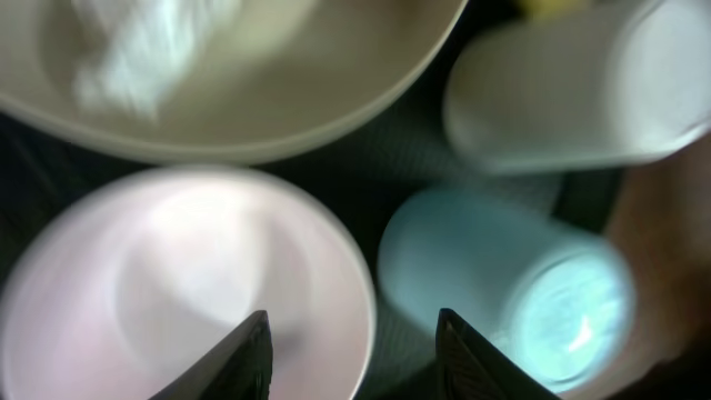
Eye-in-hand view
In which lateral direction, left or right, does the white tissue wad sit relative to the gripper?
left
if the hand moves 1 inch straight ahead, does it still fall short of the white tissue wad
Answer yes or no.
yes
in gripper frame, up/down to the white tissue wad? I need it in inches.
2 inches up
